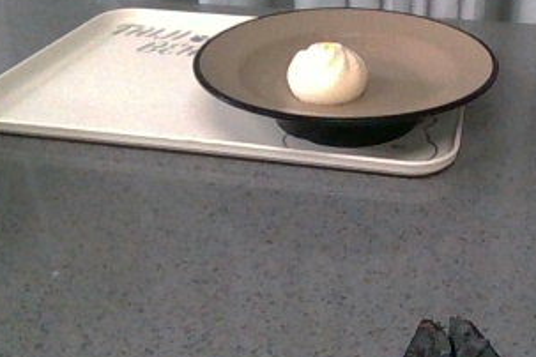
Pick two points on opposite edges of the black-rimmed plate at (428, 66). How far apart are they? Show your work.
Actual span ≈ 20.7 cm
Edge pixels: (197, 77), (494, 77)
Apparent span = 494 − 197 = 297 px
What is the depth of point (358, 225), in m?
0.417
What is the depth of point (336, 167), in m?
0.470
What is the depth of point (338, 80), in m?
0.498
